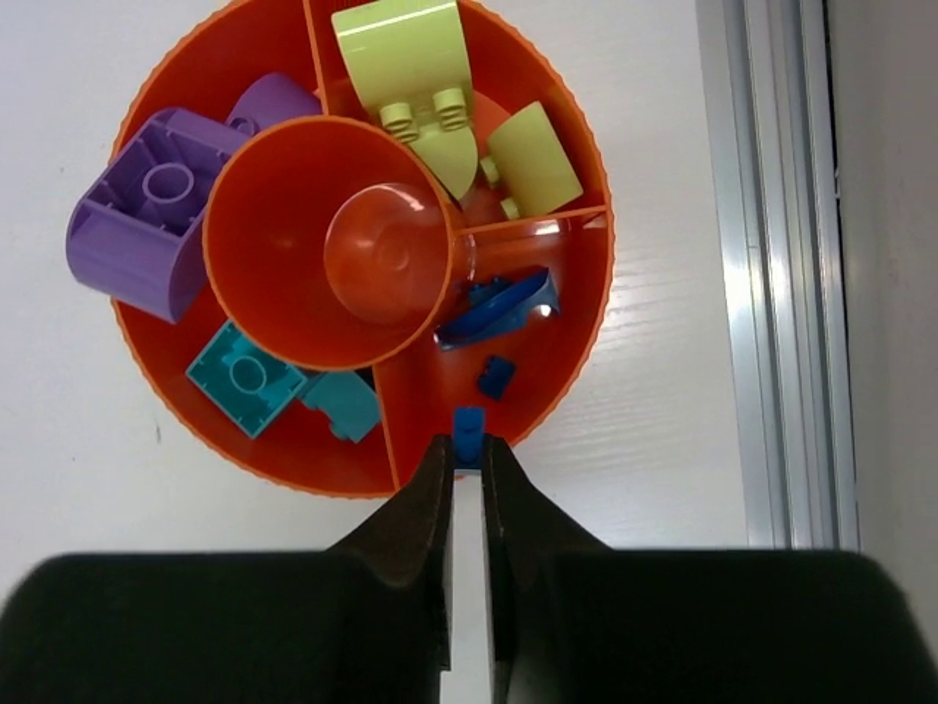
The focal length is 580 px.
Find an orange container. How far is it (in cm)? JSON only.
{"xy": [509, 72], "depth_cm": 17.4}
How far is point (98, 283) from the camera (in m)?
0.16
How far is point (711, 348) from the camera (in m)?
0.26
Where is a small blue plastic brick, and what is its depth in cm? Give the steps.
Location: (249, 385)
Edges: (212, 342), (281, 409)
Size in the image = √((281 - 212)² + (409 - 342)²) = 96 px
Physical size ≈ 3.1 cm
Depth = focal length · physical size / size in the image = 580 · 3.1 / 96 = 18.7 cm
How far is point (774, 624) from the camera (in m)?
0.03
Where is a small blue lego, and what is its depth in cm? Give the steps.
Location: (340, 395)
Edges: (330, 417), (366, 381)
Size in the image = √((366 - 330)² + (417 - 381)²) = 51 px
Physical size ≈ 1.9 cm
Depth = focal length · physical size / size in the image = 580 · 1.9 / 51 = 21.6 cm
